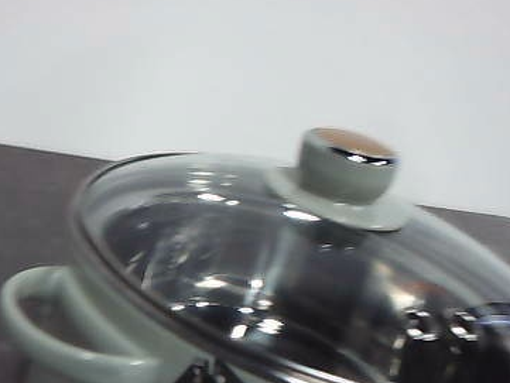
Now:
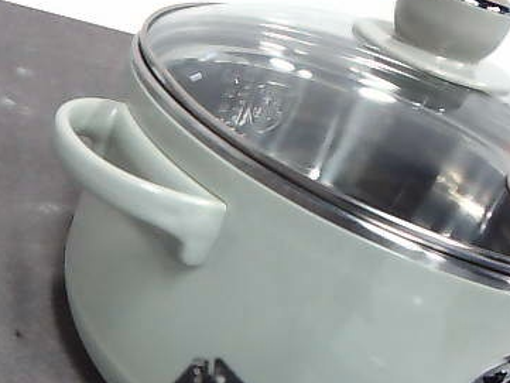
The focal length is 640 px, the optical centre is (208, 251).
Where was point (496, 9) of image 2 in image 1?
[381, 162]
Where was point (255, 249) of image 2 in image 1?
out of view
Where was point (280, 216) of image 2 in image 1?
hidden
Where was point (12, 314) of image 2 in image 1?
out of view
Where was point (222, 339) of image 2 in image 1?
out of view
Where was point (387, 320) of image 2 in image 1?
out of view
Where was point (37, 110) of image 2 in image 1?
out of view
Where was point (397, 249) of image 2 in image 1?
out of view
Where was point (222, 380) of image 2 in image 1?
on the gripper
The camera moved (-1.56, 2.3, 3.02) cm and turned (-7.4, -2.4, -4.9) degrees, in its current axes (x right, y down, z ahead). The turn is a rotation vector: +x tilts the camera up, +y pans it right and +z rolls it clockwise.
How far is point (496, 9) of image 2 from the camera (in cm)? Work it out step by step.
Same point in image 1: (381, 162)
Lens distortion: small
Corrected for the turn = (381, 162) rotated by (7.4, 2.4, 4.9) degrees = (426, 91)
Shift in y = 91 − 9 = 82 px
Pixels from centre = 91 − 251 = -160 px
Depth = (focal length × move down − pixels from centre × move ahead) / shift = (640 × 2.3 − (-160) × 3.02) / 82 = (1472 − (-483.2)) / 82 = 1955.2 / 82 = 23.8 cm
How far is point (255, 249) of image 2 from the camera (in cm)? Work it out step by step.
Same point in image 1: out of view, so can't triangulate
Estimated depth ≈ 20.2 cm
